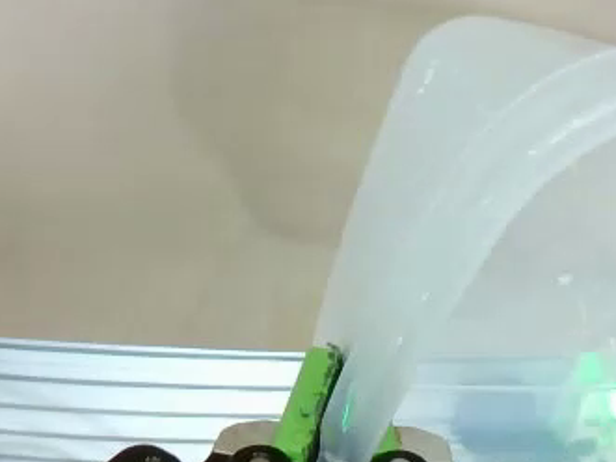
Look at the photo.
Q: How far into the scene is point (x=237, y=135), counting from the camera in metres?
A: about 0.274 m
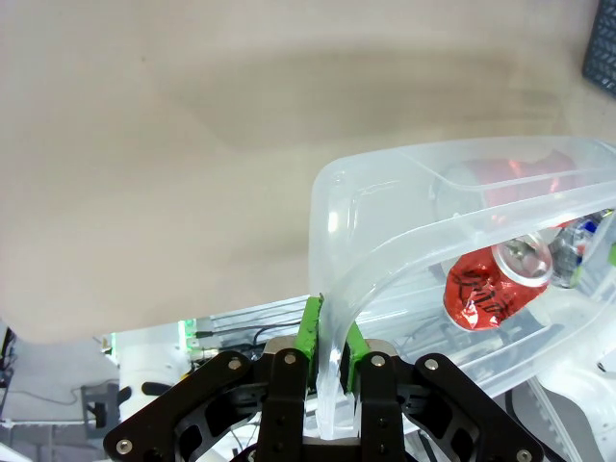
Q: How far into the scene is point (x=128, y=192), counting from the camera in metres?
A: about 0.305 m
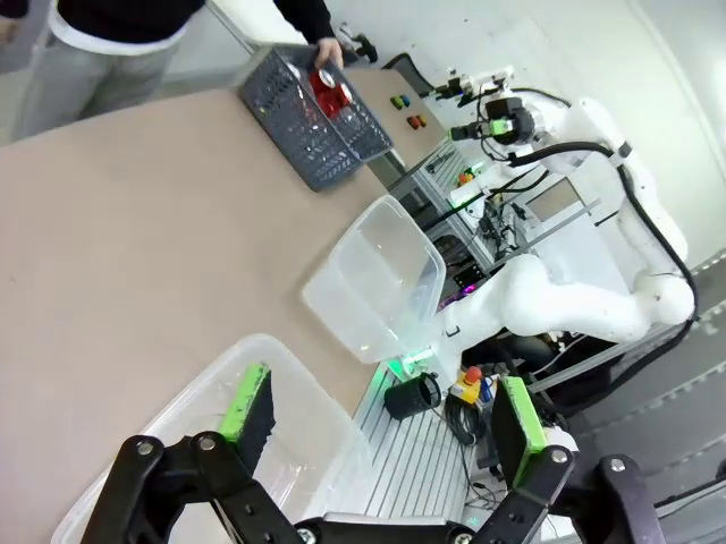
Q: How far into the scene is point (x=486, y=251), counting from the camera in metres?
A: about 1.959 m
